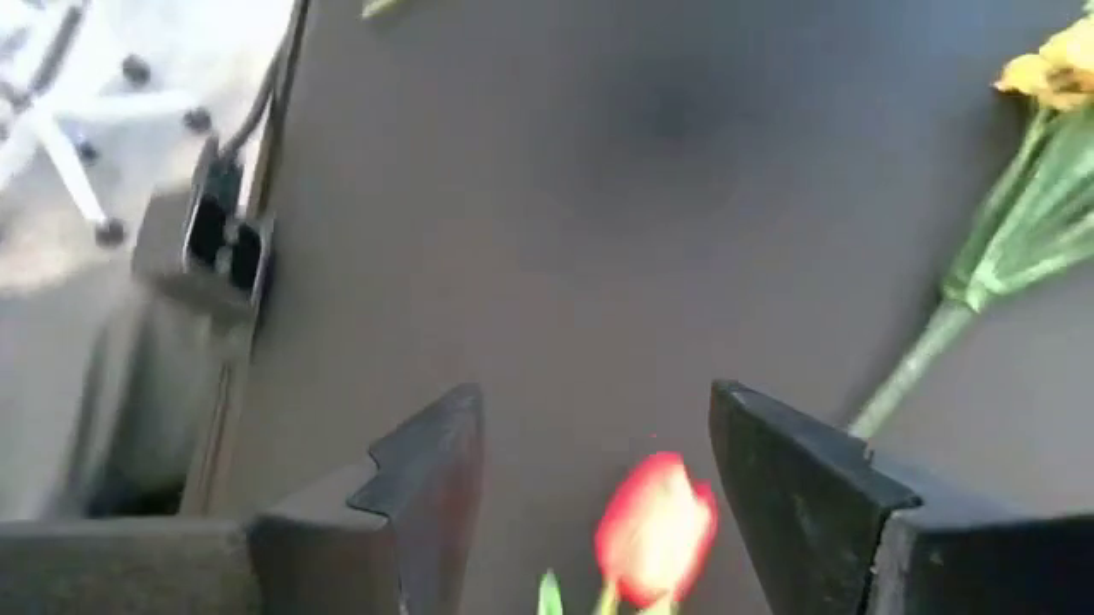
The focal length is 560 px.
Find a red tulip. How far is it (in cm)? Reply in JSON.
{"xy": [658, 523], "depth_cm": 18.5}
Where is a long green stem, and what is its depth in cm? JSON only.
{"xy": [954, 315], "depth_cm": 22.8}
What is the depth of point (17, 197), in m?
1.655
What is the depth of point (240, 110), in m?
1.654
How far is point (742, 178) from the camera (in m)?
0.277
